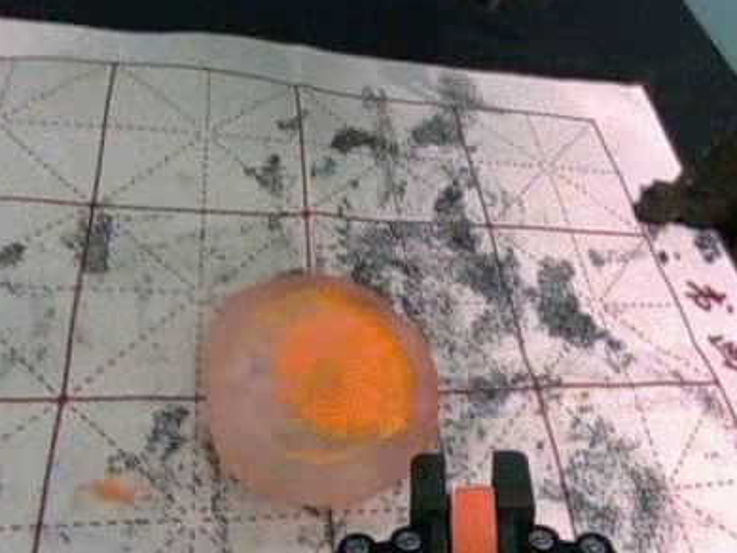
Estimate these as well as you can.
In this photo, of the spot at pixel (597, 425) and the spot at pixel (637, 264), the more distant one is the spot at pixel (637, 264).
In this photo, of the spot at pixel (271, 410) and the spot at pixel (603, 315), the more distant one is the spot at pixel (603, 315).
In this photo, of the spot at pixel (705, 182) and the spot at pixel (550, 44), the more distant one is the spot at pixel (550, 44).
